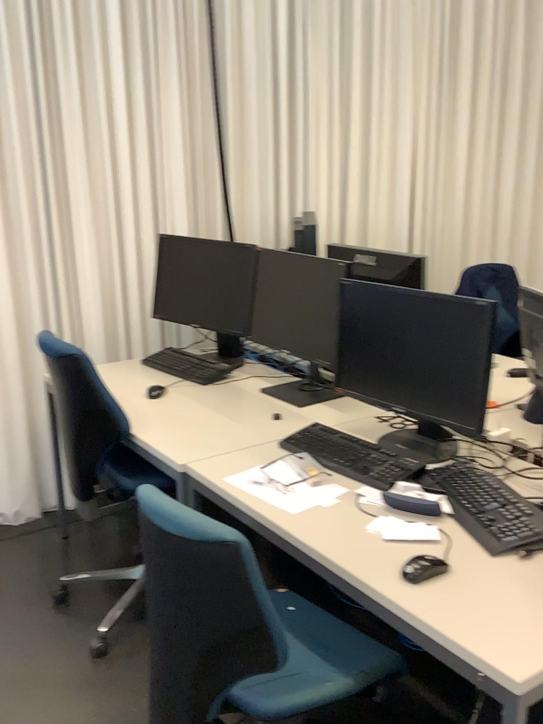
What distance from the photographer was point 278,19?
12.2 feet

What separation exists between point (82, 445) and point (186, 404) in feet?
1.34

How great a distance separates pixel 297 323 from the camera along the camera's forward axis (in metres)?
2.78

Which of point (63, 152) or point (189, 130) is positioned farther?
point (189, 130)

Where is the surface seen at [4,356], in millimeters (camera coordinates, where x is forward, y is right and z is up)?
(3344, -1124, 21)

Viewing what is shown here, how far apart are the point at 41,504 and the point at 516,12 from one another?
147 inches

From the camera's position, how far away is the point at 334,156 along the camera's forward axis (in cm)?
405

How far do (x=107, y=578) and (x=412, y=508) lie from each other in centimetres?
152

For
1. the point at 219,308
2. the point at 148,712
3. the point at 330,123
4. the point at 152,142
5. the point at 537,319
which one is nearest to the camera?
the point at 148,712

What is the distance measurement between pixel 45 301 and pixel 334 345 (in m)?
1.51

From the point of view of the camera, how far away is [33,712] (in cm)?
231

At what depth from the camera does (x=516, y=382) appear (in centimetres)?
279

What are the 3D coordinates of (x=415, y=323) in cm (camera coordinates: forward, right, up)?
(220, 40, 11)

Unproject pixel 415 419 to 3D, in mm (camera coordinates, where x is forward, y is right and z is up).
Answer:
(2426, 446, -179)

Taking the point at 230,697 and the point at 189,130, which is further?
the point at 189,130

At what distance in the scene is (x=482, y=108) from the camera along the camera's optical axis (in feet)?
15.0

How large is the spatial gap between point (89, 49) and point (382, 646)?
260 centimetres

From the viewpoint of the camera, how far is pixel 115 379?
3083 mm

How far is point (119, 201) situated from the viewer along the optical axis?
349 centimetres

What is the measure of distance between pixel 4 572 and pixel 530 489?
2091 millimetres

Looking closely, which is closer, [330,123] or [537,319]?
[537,319]

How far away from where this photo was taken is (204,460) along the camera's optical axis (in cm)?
229

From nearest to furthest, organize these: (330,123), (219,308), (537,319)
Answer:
(537,319) → (219,308) → (330,123)
